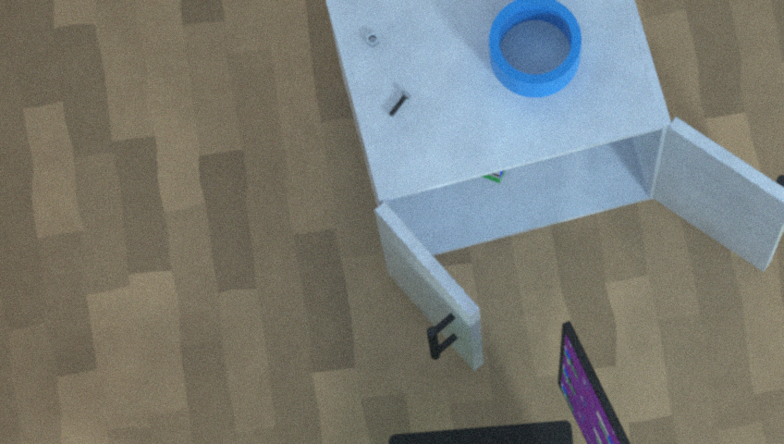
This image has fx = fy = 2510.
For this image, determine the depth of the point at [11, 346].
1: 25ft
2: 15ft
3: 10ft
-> 3
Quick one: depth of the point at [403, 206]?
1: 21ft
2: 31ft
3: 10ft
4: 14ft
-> 3
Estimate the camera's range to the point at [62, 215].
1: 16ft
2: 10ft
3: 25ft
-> 2
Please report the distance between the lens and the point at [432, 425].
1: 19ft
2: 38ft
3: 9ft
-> 3
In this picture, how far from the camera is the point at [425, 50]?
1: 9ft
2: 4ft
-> 1
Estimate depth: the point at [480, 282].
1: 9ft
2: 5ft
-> 1
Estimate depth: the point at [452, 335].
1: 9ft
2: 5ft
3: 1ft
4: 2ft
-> 1
